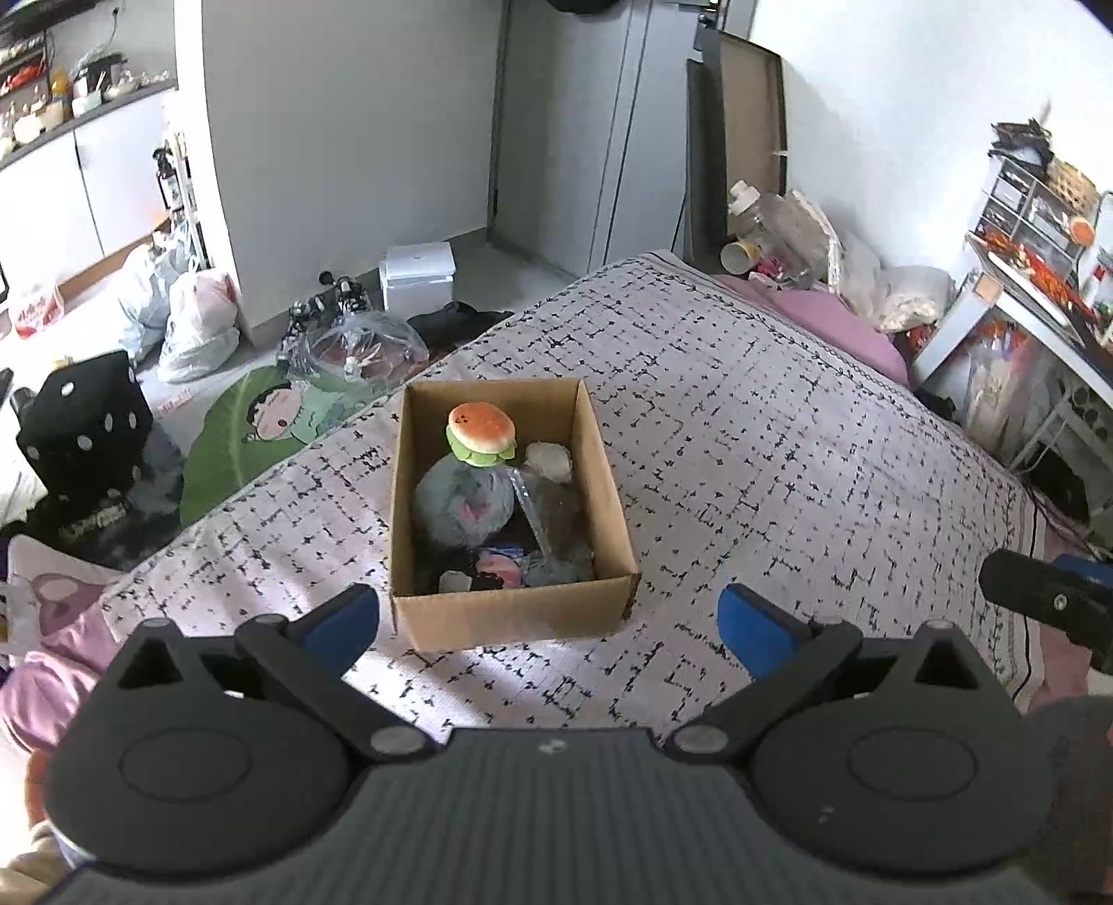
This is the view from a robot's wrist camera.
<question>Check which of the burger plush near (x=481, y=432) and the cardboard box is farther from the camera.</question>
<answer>the burger plush</answer>
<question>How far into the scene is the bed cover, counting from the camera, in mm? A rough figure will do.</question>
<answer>approximately 512 mm</answer>
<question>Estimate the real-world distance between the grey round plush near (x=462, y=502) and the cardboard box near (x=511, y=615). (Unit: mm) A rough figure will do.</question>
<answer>approximately 102 mm</answer>
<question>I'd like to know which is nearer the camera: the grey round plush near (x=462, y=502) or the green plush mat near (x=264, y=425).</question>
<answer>the grey round plush</answer>
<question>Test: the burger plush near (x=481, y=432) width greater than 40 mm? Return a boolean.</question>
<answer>true</answer>
